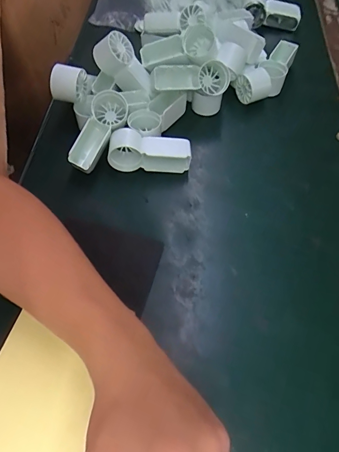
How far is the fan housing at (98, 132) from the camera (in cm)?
40.3
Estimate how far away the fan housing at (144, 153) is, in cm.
40.7
